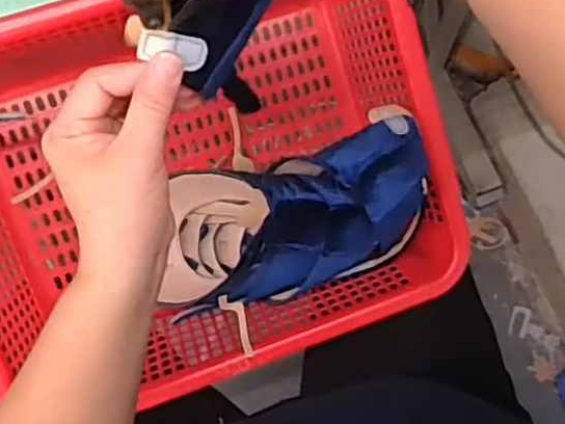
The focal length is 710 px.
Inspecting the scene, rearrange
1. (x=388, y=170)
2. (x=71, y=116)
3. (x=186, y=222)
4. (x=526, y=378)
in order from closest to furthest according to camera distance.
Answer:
(x=71, y=116), (x=388, y=170), (x=186, y=222), (x=526, y=378)

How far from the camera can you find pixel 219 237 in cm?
67.2

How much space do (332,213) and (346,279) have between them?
0.312 feet

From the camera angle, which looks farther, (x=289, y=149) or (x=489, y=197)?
(x=489, y=197)

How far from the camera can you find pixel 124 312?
1.254ft

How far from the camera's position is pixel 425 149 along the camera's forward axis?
1.982ft

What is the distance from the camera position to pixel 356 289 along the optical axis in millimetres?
653

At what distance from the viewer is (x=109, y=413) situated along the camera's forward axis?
0.407m

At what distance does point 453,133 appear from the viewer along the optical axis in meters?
1.208

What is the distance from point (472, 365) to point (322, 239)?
21.6cm

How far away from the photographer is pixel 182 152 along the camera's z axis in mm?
686

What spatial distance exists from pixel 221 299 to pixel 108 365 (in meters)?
0.235

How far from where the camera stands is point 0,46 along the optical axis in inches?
21.68

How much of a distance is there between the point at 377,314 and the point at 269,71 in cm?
25.4

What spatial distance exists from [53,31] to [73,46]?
4.1 centimetres

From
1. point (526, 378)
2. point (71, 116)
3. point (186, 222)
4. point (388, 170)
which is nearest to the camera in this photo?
point (71, 116)

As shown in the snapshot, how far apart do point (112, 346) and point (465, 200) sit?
94.2cm

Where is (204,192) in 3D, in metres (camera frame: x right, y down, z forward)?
(-0.072, -0.018, 0.654)

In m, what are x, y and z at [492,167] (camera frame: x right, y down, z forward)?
(0.357, -0.075, 1.197)

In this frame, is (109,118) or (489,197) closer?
(109,118)

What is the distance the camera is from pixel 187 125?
0.684 meters

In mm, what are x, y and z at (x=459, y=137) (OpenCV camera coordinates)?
(302, -126, 1204)

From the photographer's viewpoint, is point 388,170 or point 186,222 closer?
point 388,170
